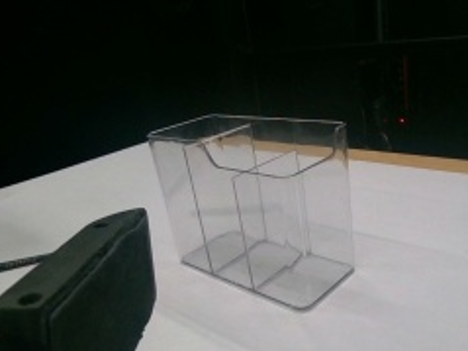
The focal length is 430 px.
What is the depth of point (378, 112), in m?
2.049
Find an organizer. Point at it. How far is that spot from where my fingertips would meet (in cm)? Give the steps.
Where the fingertips would meet: pixel (330, 224), depth ≈ 11.2 cm
Organizer: pixel (232, 183), depth ≈ 24.7 cm
Ahead = object depth − fingertip depth = 24.7 − 11.2 = 13.5 cm
Right of the fingertips ≈ -4.6 cm
Down from the fingertips ≈ -1.6 cm
Total distance = √(ahead² + right² + down²) = √(13.5² + (-4.6)² + (-1.6)²) = 14.4 cm
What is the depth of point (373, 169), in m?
0.476
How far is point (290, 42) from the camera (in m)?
1.725
